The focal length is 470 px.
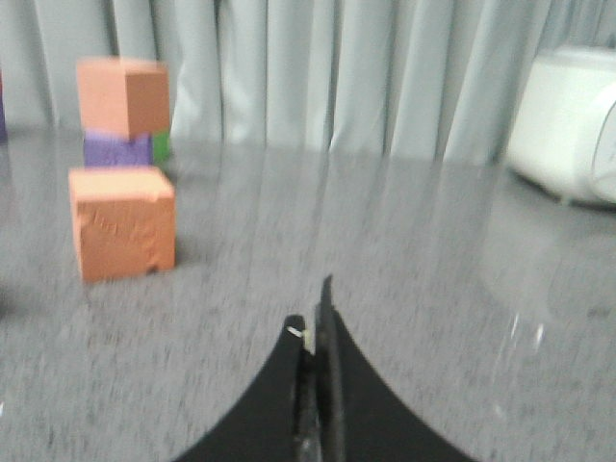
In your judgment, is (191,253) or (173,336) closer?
(173,336)

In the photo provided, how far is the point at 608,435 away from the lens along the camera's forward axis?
0.241m

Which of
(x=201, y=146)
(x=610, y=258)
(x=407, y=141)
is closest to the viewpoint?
(x=610, y=258)

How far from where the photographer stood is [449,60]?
730 mm

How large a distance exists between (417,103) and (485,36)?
5.23 inches

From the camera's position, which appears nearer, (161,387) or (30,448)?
(30,448)

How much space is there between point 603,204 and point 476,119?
23.4 centimetres

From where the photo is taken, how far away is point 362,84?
0.726 m

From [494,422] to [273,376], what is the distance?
7.96 inches

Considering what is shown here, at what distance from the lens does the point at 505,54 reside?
72.2cm

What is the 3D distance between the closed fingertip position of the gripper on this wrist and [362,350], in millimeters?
179

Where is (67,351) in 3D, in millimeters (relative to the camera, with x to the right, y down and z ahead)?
(-130, 72, 261)

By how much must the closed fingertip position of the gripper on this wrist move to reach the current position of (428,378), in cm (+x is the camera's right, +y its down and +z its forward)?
(6.7, 5.8, 15.2)

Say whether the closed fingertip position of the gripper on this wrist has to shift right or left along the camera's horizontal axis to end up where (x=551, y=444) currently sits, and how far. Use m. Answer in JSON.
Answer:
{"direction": "right", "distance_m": 0.117}

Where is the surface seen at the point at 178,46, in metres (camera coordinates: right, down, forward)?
(-0.190, -0.260, 0.715)

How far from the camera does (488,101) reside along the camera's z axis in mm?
747

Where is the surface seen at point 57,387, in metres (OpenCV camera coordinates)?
(-0.122, 0.083, 0.236)

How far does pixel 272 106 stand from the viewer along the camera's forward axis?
74.2 cm

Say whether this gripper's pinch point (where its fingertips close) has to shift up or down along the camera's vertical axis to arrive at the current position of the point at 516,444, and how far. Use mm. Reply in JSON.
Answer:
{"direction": "down", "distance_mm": 76}

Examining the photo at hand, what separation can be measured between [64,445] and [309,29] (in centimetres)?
64.3

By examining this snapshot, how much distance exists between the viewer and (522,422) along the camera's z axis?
9.62 inches

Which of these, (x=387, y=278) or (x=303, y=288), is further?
(x=387, y=278)

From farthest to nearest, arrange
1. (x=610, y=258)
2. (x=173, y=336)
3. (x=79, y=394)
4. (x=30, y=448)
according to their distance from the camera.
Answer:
(x=610, y=258) → (x=173, y=336) → (x=79, y=394) → (x=30, y=448)

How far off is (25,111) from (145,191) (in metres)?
0.536

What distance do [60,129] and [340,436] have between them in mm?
770

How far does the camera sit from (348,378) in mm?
83

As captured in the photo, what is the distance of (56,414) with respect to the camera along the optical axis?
0.722ft
